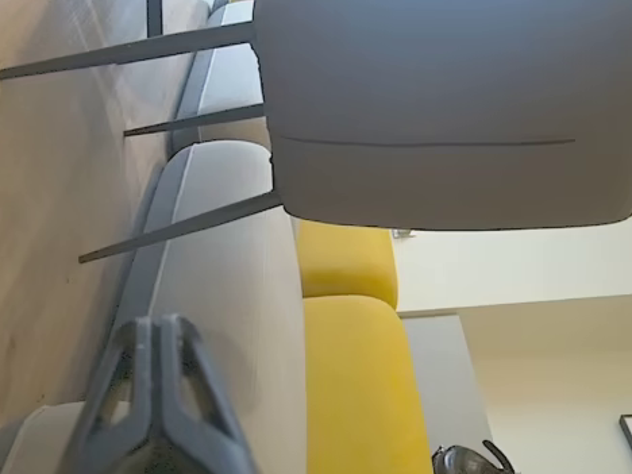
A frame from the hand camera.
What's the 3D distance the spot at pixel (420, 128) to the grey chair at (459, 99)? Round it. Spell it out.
Seven centimetres.

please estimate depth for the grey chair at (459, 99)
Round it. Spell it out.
One hundred one centimetres.

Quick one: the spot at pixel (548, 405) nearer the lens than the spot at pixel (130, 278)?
Nope.

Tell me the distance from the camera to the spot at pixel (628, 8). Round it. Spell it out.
Ninety-four centimetres.

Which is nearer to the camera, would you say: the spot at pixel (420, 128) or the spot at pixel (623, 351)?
The spot at pixel (420, 128).

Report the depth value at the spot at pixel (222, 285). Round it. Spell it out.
One hundred thirty-four centimetres.

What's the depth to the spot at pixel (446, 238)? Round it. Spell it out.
Three hundred fourteen centimetres.

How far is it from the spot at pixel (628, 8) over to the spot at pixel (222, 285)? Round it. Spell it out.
Eighty centimetres.

